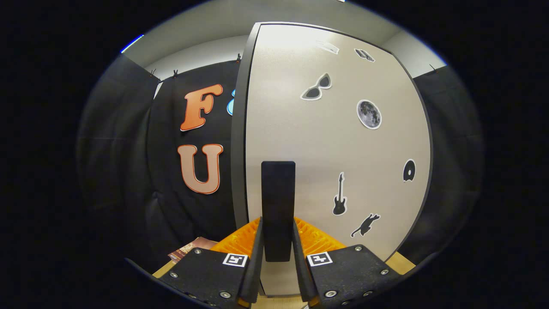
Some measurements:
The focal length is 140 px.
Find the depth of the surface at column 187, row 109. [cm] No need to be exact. Roughly 67 centimeters.
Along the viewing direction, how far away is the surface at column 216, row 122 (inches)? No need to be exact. The surface at column 216, row 122 sits about 26 inches away.
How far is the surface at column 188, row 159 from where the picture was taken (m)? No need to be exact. It's about 0.67 meters away.
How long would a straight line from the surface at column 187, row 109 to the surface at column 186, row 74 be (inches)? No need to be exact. Straight line: 16 inches.
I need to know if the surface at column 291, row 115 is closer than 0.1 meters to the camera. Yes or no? No.
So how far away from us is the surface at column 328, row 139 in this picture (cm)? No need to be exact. I'd estimate 16 centimeters.
